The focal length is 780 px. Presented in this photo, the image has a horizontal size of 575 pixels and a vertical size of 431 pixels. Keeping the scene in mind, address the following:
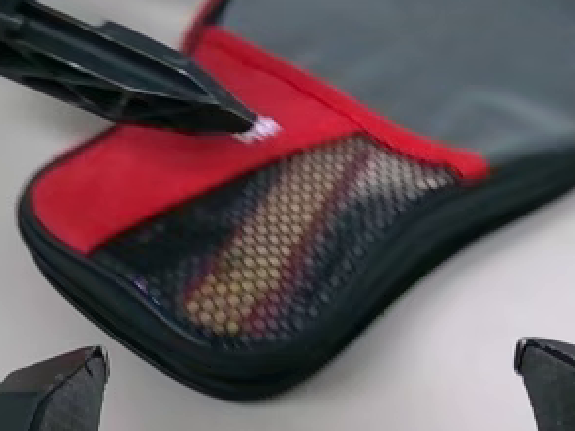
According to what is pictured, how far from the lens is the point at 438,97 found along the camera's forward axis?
11.15 inches

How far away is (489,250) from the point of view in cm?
26.7

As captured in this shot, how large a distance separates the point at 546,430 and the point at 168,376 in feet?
0.486

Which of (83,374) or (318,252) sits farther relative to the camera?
(318,252)

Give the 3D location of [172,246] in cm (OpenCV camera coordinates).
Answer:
(-3.5, 1.0, 23.2)

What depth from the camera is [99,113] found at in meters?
0.248

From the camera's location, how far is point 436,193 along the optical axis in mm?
254

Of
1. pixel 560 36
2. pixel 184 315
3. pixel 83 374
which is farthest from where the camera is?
pixel 560 36

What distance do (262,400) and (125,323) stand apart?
0.153 feet

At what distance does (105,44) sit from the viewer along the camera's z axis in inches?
9.32

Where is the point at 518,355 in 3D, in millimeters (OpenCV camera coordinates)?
(32, 20, 109)

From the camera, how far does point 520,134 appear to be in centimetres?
27.4

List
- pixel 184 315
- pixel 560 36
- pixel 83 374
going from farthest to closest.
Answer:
pixel 560 36 > pixel 184 315 > pixel 83 374

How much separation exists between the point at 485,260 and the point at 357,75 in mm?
80

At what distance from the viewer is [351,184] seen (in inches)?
9.90

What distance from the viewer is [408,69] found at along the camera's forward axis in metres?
0.293

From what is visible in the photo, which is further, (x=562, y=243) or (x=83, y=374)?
(x=562, y=243)

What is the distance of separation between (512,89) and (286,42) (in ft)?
0.274

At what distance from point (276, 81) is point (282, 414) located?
12.0cm

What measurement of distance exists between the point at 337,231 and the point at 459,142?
58 millimetres

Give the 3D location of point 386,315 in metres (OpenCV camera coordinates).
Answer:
(0.031, 0.032, 0.247)

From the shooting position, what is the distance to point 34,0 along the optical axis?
230mm
